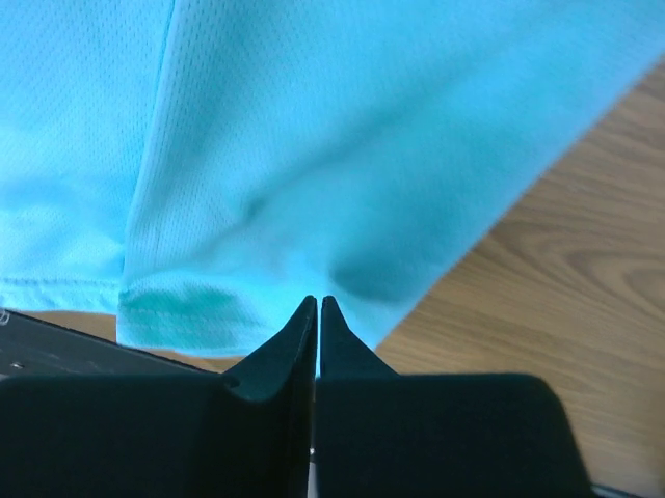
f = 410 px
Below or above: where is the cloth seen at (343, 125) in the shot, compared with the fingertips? above
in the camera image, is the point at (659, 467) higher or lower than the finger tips lower
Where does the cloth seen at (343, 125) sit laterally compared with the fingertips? right by 0.8 centimetres
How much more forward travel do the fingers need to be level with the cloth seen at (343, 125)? approx. 0.7 centimetres
